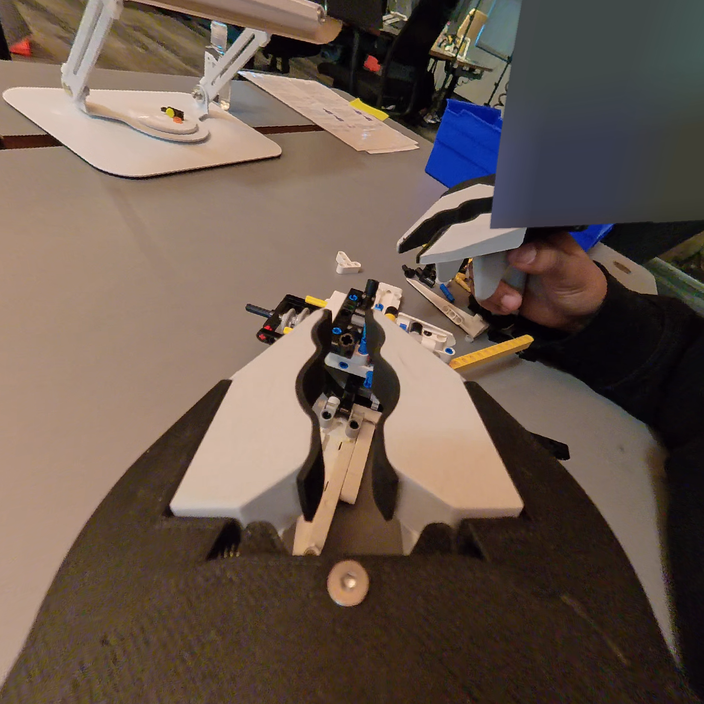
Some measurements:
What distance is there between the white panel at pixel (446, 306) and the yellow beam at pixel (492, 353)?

0.092 meters

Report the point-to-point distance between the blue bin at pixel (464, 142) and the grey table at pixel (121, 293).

Close to 0.515 meters.

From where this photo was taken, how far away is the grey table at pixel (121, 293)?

The camera is 0.218 meters from the grey table at pixel (121, 293).

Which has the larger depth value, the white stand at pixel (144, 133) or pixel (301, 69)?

Pixel (301, 69), by depth.

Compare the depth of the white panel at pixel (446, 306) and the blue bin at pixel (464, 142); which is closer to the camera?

Should be the white panel.

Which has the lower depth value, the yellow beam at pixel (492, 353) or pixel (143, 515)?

The nearer one is pixel (143, 515).

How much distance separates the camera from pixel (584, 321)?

About 0.284 meters.

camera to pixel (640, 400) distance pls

Estimated at 0.305 meters.

